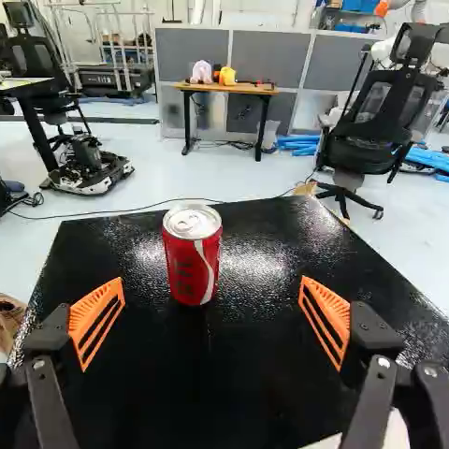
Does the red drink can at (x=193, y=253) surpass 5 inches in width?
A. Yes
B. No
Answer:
B. No
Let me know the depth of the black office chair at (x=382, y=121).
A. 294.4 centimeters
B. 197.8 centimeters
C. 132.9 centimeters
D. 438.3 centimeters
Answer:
C. 132.9 centimeters
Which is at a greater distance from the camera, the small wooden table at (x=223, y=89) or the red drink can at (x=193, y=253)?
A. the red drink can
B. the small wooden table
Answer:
B. the small wooden table
